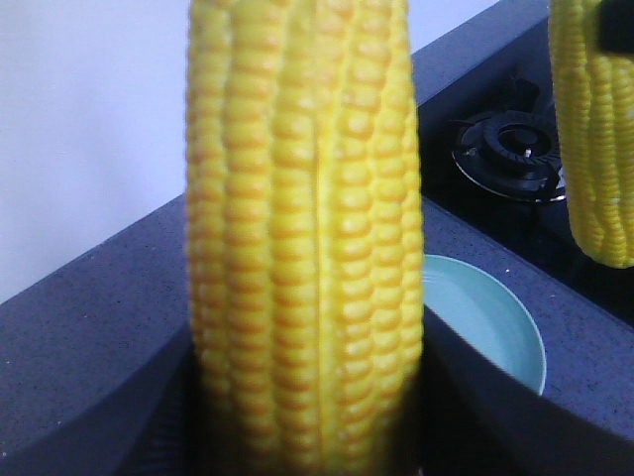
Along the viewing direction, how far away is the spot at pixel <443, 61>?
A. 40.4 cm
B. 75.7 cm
B
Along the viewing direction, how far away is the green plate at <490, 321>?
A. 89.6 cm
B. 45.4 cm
B
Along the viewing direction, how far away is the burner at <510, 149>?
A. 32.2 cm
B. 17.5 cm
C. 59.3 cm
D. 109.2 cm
C
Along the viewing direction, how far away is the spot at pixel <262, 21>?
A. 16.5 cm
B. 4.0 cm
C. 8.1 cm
C
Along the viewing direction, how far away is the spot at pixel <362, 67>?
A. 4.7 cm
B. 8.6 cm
B
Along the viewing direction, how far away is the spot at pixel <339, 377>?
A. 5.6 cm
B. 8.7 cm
B
